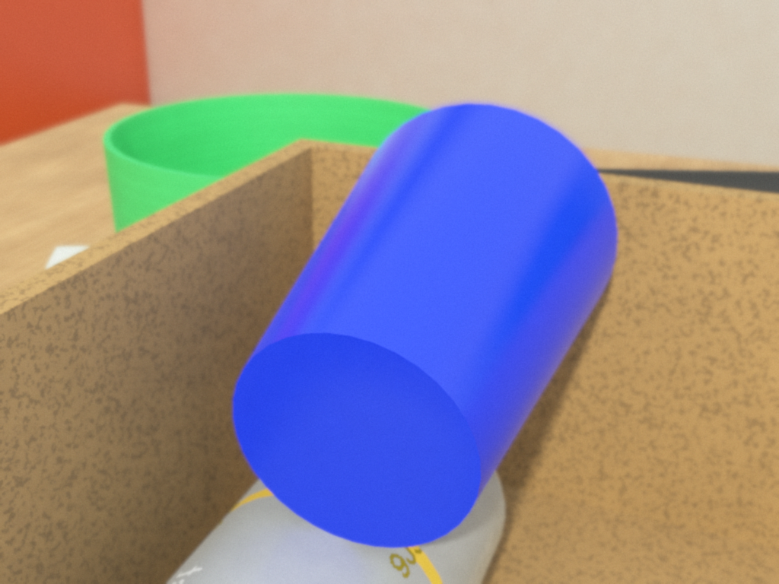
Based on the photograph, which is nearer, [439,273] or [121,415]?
[439,273]

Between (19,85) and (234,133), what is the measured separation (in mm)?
3782

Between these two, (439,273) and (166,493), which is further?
(166,493)

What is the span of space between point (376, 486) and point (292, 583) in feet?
0.086

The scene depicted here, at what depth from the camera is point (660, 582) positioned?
0.291 metres

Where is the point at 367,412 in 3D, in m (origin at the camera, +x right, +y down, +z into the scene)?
(-0.004, 0.024, 0.186)

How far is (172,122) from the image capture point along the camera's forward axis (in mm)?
486

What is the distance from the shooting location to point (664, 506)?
316 mm

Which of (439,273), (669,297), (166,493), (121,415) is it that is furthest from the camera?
(669,297)

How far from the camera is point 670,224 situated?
0.280 meters

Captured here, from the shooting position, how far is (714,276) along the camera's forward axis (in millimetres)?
281

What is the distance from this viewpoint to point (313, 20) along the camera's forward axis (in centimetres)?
400.5

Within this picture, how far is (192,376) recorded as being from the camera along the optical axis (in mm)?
264

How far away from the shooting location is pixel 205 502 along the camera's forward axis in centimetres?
28.3

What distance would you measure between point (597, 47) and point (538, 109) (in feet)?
1.078

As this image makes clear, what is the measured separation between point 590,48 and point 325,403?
3488 mm

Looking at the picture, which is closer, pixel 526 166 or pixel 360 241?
pixel 360 241

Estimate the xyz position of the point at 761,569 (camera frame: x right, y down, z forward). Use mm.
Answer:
(119, 89, 298)

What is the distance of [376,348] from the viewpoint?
6.97 inches

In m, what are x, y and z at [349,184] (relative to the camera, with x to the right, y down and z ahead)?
(-0.013, -0.036, 0.314)

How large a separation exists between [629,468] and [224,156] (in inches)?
11.62

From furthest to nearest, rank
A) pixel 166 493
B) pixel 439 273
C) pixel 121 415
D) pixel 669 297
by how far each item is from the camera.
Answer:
pixel 669 297, pixel 166 493, pixel 121 415, pixel 439 273

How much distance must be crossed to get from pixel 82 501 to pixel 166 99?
4.560 metres
